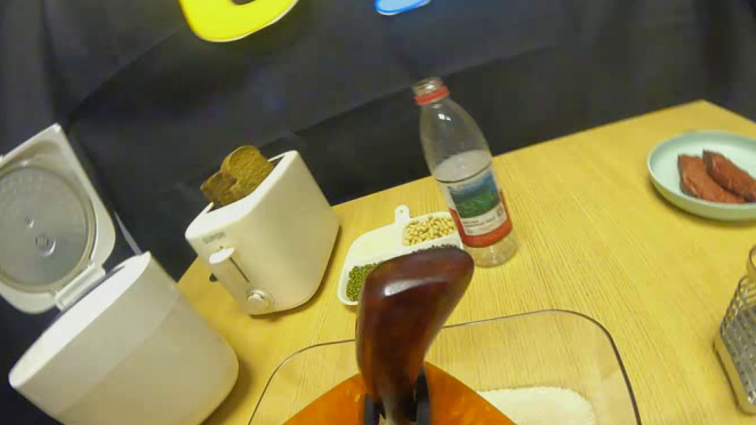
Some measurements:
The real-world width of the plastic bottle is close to 5.9 cm.
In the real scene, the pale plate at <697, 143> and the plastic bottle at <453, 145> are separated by 41.1 cm, point to point.
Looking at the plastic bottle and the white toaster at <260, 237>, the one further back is the white toaster.
